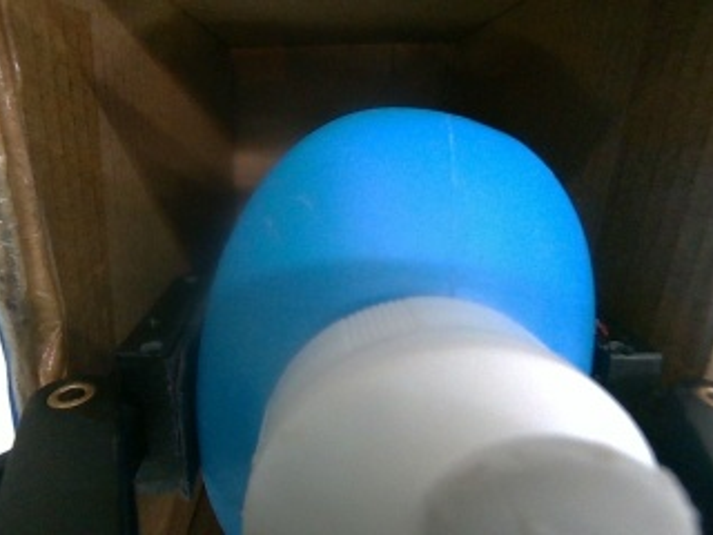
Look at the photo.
I'd like to know which is nearer the camera: point x=350, y=212 or point x=239, y=121. Point x=350, y=212 is the nearer one.
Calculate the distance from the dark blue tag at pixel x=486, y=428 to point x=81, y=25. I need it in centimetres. I don't see the dark blue tag anywhere in the frame.
Say the depth of point x=228, y=150. I need it in centimetres. 18.9 centimetres.
What distance separates the blue bottle at pixel x=399, y=257 from the camera (centimetres)? Close to 7.3 centimetres.
